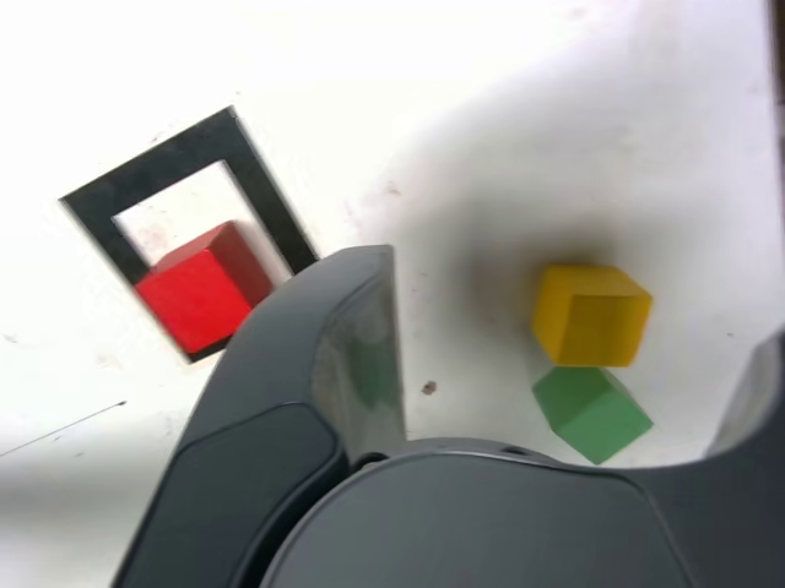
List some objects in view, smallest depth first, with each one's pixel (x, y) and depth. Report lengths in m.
red block: [201, 292]; 0.210 m
yellow block: [584, 315]; 0.224 m
green block: [589, 408]; 0.249 m

